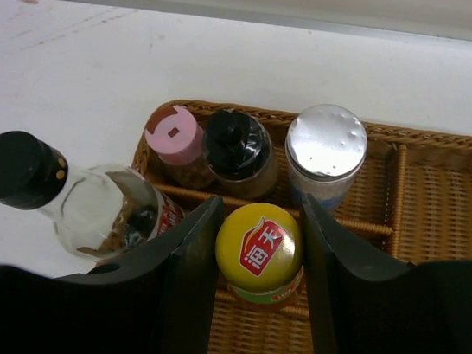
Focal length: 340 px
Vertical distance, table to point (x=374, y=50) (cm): 0.0
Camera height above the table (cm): 37.8
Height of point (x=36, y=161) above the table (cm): 25.3
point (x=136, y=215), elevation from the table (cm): 17.4
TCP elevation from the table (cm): 23.4
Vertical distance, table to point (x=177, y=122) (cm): 11.6
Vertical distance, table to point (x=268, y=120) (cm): 6.0
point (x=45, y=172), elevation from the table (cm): 24.8
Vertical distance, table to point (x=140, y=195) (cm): 17.2
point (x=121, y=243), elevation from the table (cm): 17.1
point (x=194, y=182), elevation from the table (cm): 5.1
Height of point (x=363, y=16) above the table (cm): 0.0
